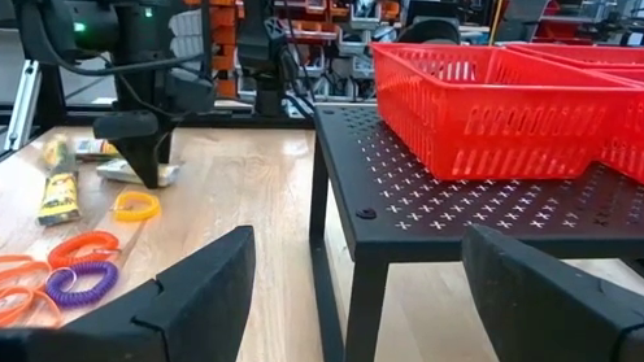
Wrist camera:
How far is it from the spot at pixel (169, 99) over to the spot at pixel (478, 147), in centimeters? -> 36.2cm
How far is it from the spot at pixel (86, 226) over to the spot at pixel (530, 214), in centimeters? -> 40.5cm
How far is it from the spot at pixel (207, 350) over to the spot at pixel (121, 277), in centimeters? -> 32.2cm
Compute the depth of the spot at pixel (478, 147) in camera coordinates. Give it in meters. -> 0.221m
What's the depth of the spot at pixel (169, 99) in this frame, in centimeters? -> 46.8cm
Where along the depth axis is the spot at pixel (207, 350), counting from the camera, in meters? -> 0.074m
